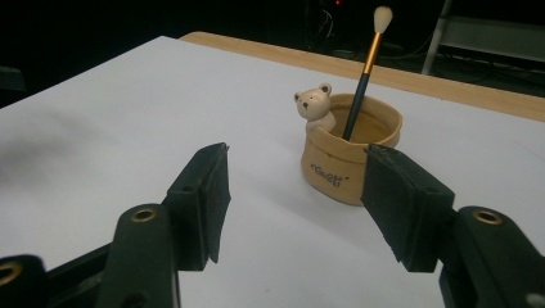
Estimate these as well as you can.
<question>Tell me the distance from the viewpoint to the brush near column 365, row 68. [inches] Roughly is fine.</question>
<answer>10</answer>
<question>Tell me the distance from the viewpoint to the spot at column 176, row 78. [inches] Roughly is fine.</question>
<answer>19</answer>
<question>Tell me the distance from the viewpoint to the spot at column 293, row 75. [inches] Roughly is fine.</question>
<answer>18</answer>
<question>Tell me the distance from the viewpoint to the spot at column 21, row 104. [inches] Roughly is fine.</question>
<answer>18</answer>
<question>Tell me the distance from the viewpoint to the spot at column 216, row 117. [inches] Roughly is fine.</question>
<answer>15</answer>
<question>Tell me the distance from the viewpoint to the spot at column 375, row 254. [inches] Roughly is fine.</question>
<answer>9</answer>
